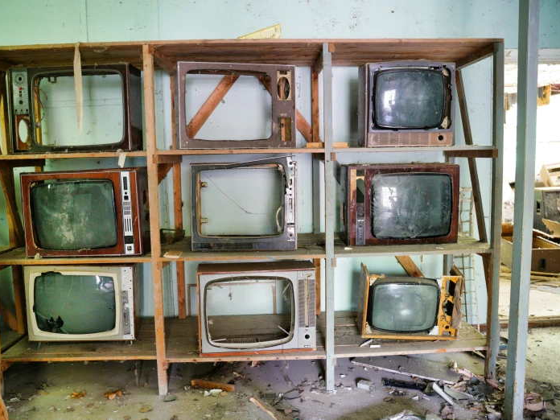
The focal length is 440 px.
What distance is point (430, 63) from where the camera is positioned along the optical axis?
2.28 m

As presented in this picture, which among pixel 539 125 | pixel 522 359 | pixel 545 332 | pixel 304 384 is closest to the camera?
pixel 522 359

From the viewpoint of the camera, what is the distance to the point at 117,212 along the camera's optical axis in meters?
2.28

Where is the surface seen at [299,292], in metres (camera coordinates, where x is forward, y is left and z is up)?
(2.33, -0.10, -0.44)

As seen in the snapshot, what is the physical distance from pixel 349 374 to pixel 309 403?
1.29 feet

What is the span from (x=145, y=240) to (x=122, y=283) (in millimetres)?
273

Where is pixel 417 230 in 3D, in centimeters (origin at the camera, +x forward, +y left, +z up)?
(242, -76, -11)

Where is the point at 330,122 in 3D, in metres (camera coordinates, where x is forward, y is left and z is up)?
(2.25, -0.26, 0.45)

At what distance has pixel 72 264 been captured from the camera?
2.38 metres

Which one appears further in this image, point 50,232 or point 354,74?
point 354,74

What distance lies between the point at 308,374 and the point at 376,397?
1.39 feet

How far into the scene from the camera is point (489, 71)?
113 inches

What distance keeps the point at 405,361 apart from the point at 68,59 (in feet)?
8.83

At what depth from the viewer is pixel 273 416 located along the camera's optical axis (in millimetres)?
2146

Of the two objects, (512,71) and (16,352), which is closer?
(16,352)

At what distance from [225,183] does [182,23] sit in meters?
1.03

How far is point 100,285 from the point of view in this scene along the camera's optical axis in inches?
93.7

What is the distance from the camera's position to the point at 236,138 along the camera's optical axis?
2820 millimetres

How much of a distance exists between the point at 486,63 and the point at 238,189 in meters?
1.80

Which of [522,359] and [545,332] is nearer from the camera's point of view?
[522,359]

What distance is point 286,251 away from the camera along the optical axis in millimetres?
2345

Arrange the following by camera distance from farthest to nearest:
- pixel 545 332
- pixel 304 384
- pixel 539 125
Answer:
pixel 539 125
pixel 545 332
pixel 304 384

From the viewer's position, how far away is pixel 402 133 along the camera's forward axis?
2.32 metres
